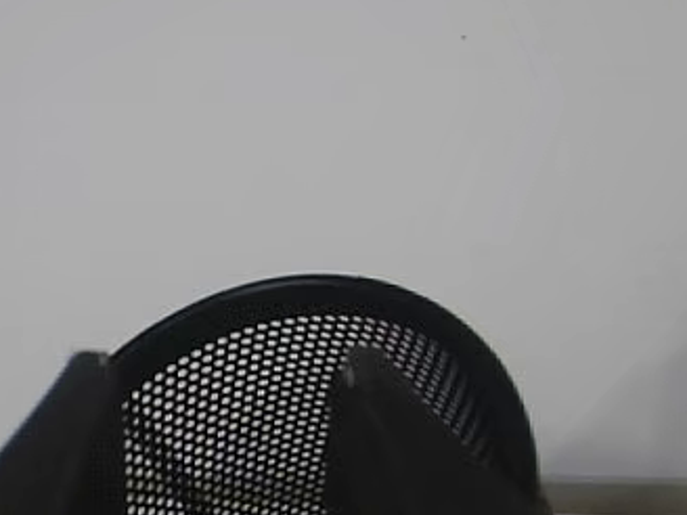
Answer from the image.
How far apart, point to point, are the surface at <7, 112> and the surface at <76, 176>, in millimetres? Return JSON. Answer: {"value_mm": 95}
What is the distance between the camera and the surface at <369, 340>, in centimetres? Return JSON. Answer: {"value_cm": 17.7}
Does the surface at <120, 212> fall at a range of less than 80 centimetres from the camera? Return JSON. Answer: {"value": true}
